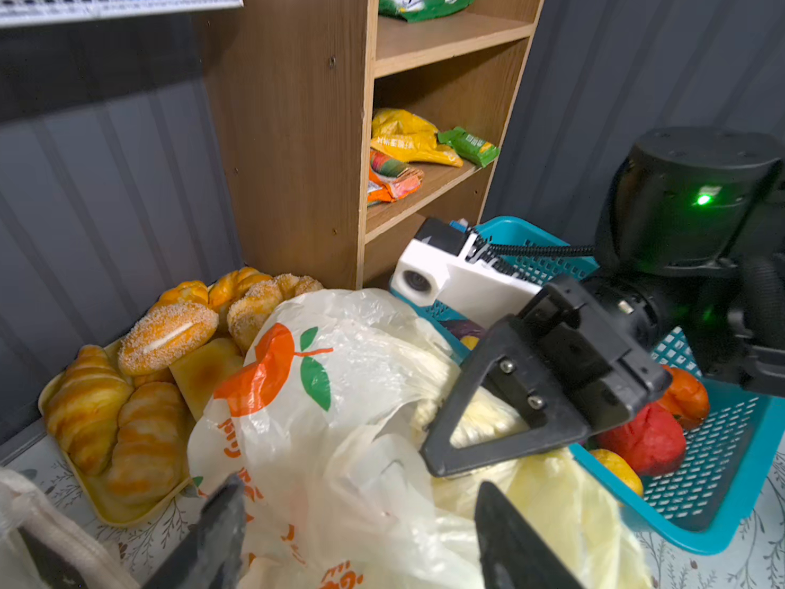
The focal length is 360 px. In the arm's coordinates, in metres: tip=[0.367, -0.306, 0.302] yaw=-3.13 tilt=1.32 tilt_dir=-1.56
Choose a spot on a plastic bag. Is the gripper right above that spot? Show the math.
Plastic bag: pixel (338, 441)
Where the gripper would land: (353, 579)
Gap right in the picture ≈ -0.006 m
Gap up in the picture ≈ 0.045 m
Picture right, in the arm's axes = (cos(yaw), sin(yaw)) = (cos(-3.13), sin(-3.13)) = (-1.000, -0.012)
Picture up, in the arm's axes = (-sin(yaw), cos(yaw)) = (0.012, -1.000)
Move = gap right · picture right + gap up · picture up = -0.006 · (-1.000, -0.012) + 0.045 · (0.012, -1.000) = (0.007, -0.045) m
Goal = tip + move = (0.367, -0.306) + (0.007, -0.045) = (0.374, -0.351) m
Distance to move = √(0.007² + (-0.045)²) = 0.046 m
Lined up (within 0.02 m)? 0.046 ≥ 0.02, so no
